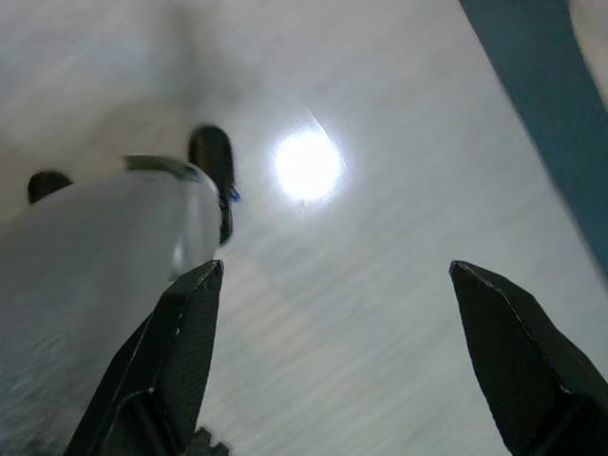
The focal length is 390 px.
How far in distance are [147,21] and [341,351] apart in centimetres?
62.2

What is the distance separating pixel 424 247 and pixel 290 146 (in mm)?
295

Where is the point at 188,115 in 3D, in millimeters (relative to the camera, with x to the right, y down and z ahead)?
(-173, -162, 577)

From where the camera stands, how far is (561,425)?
2.65 inches

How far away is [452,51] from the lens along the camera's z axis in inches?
23.32

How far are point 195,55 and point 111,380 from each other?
56.8 cm

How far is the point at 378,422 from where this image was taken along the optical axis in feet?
2.582

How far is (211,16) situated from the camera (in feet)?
1.777

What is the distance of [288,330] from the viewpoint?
690 mm

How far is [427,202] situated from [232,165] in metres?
0.332

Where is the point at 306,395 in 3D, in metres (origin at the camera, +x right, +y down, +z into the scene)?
(0.004, 0.328, 0.732)

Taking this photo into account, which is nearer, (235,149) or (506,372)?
(506,372)

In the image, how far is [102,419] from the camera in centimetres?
6.2

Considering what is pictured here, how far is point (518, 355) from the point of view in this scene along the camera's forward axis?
0.078 metres

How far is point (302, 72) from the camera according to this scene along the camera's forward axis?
577 mm

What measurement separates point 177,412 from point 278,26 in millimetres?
578

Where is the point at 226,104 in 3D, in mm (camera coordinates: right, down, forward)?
(-117, -180, 580)

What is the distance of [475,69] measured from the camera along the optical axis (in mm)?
604

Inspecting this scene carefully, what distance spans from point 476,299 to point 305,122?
53.5cm

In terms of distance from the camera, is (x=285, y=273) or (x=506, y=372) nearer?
(x=506, y=372)
